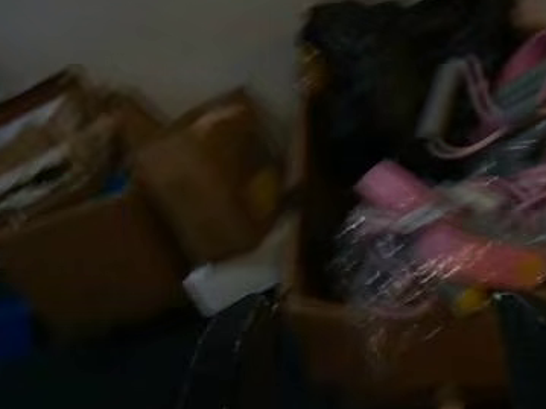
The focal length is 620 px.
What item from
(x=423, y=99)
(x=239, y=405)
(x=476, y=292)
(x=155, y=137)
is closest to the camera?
(x=239, y=405)

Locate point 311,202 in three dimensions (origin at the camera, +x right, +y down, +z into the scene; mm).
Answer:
(48, -1, 761)

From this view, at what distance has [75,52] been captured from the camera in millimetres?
1065

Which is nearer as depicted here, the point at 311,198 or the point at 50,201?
the point at 311,198

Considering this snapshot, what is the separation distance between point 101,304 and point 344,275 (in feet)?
1.853

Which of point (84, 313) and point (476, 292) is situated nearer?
point (476, 292)

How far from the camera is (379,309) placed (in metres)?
0.598

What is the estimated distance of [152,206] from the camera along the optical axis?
97.0 centimetres

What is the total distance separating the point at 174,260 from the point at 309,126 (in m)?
0.343

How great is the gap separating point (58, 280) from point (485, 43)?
0.738 metres

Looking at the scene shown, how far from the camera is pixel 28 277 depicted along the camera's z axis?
40.51 inches

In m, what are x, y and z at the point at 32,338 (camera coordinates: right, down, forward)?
(-0.439, 0.248, 1.194)

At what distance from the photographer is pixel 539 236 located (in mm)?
611

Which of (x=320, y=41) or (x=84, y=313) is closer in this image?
(x=320, y=41)

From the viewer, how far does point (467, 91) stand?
0.709 meters

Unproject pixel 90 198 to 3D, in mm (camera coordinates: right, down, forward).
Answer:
(-264, -8, 952)

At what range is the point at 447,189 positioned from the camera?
0.701 metres

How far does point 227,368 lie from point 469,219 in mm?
603

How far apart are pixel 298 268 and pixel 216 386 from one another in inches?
24.71

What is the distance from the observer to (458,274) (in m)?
0.575

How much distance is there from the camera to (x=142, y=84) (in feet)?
3.557

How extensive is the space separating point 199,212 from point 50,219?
215 millimetres

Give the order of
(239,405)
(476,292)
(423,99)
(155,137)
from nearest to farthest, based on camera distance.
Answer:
(239,405)
(476,292)
(423,99)
(155,137)
